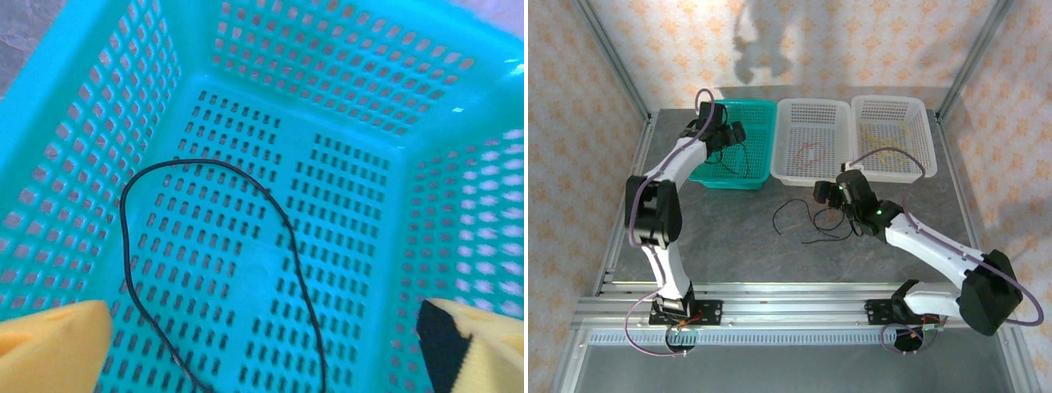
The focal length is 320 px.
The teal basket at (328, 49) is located 8 in from the end effector's fingertips.
